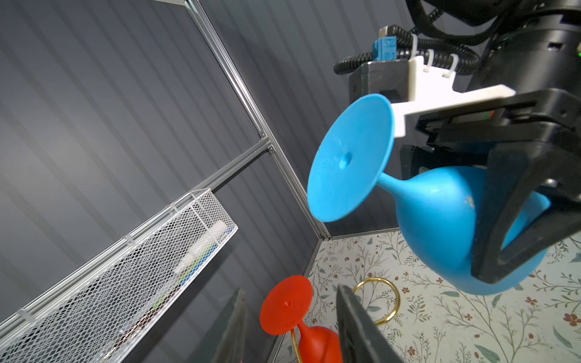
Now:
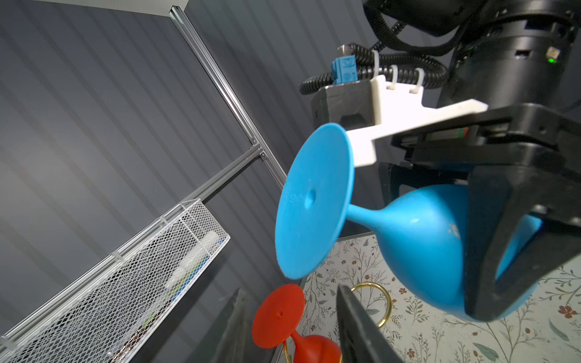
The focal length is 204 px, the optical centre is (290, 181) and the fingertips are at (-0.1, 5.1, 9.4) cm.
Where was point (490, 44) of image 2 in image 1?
[524, 35]
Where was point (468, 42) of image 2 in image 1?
[504, 33]
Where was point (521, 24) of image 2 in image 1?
[557, 18]
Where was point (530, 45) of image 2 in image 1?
[563, 39]
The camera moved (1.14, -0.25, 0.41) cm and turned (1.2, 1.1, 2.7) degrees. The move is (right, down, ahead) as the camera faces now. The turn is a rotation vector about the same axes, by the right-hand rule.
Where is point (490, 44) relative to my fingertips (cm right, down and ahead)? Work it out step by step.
Same point in image 1: (524, 35)
Lens distortion: small, but non-square pixels can throw off triangulation
Depth by eye ≈ 12.1 cm
Right of the camera ≈ 11.9 cm
Down from the camera ≈ -7.6 cm
Offset = (right, down, depth) - fingertips = (11.9, -7.6, 12.1) - (-0.1, 5.1, 9.4) = (12.0, -12.7, 2.7) cm
Is that point where the fingertips would close? no
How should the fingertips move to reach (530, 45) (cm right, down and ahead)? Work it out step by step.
Same point in image 1: (563, 39)
Lens distortion: small
Without the rotation = (563, 39) rotated by (-1.2, -1.1, -2.7) degrees = (542, 37)
Parallax in x = 542 - 530 = 12 px
Pixels from centre = 542 - 290 = 252 px
Depth = (focal length · move right - pixels from centre · move ahead) / parallax = (204 · 1.14 - 252 · 0.41) / 12 = (232.56 - 103.32) / 12 = 129.24 / 12 = 10.8 cm
Right of the camera ≈ 12.7 cm
Down from the camera ≈ -6.8 cm
Offset = (right, down, depth) - fingertips = (12.7, -6.8, 10.8) - (-0.1, 5.1, 9.4) = (12.8, -11.9, 1.4) cm
Is that point where the fingertips would close? no
